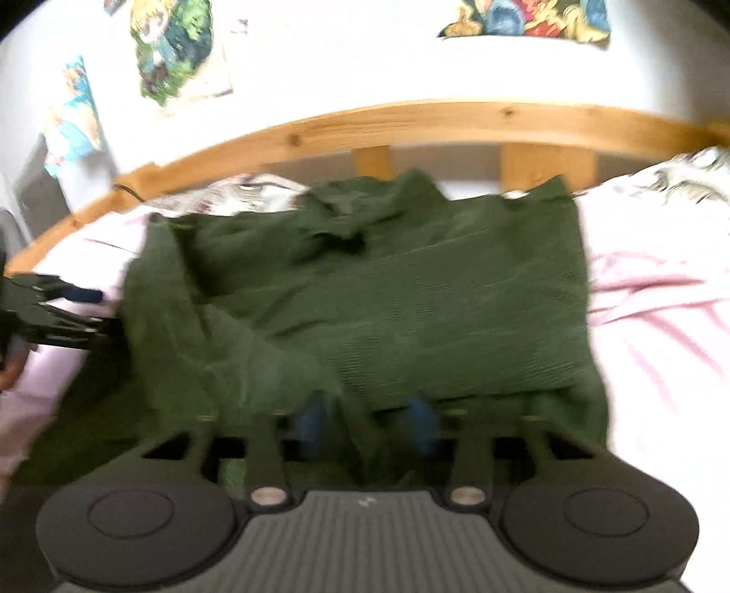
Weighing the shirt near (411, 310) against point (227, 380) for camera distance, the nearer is point (227, 380).
